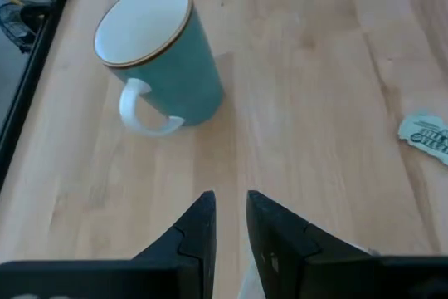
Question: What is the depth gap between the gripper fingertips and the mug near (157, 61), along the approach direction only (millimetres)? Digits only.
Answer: 123

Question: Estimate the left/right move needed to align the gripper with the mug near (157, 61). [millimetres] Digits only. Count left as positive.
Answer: +47

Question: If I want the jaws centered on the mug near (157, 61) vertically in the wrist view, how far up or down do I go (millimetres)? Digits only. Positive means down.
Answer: -50

